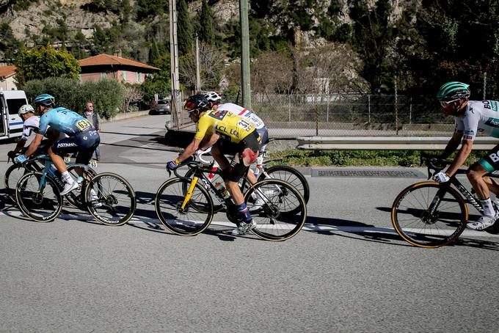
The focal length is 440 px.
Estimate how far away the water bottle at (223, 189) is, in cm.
565.0
